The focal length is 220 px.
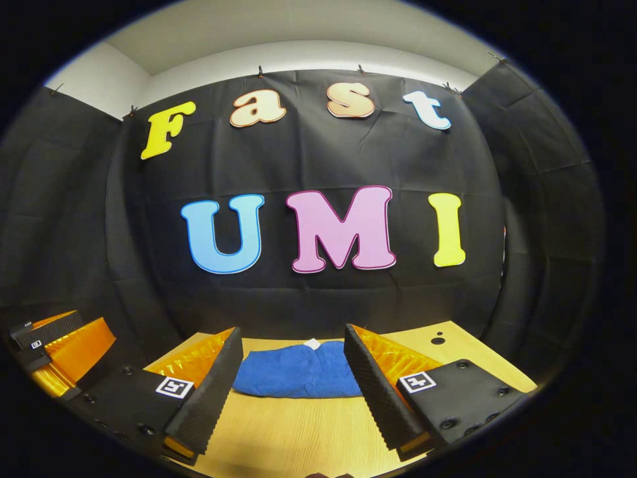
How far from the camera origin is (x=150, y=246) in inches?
27.79

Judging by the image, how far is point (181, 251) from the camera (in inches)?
28.06

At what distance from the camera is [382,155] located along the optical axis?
0.71m

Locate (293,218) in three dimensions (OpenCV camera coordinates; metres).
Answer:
(-0.084, -0.082, 0.723)

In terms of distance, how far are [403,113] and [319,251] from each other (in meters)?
0.75

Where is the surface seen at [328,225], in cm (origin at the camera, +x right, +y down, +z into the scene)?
(3.4, -5.2, 71.9)

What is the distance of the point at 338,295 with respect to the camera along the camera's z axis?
29.21 inches

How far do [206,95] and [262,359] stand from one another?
4.296 feet

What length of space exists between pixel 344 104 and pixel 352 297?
0.86 m

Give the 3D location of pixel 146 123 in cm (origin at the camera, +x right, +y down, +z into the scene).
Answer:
(-86.8, -72.5, 68.1)

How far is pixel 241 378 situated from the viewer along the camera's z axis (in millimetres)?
481

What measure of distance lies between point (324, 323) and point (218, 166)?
0.79m

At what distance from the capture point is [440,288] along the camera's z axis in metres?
0.74

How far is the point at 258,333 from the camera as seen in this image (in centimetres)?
75.7

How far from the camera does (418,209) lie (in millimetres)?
723

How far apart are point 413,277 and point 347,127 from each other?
2.236ft

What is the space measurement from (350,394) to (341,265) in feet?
1.55

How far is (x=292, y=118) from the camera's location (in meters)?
0.71
